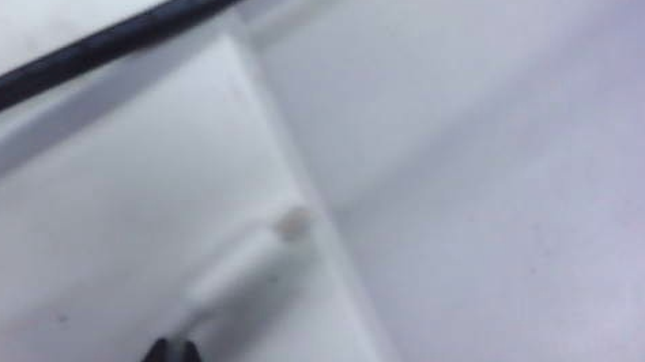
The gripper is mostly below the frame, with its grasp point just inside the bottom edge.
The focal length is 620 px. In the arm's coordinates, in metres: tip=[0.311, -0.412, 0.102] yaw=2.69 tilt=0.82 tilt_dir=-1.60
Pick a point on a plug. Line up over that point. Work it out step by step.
Plug: pixel (245, 266)
Going straight down, the gripper lands at: (219, 338)
Offset right in the image ≈ 0.005 m
Offset up in the image ≈ 0.012 m
Image right, in the arm's axes = (cos(yaw), sin(yaw)) = (cos(2.69), sin(2.69)) = (-0.900, 0.436)
Image up, in the arm's axes = (-sin(yaw), cos(yaw)) = (-0.436, -0.900)
Move = offset right · image right + offset up · image up = 0.005 · (-0.900, 0.436) + 0.012 · (-0.436, -0.900) = (-0.010, -0.009) m
New position = tip + move = (0.311, -0.412) + (-0.010, -0.009) = (0.301, -0.421) m
Length of the move = √((-0.010)² + (-0.009)²) = 0.013 m
Already lined up (within 0.02 m)? 0.013 < 0.02, so yes
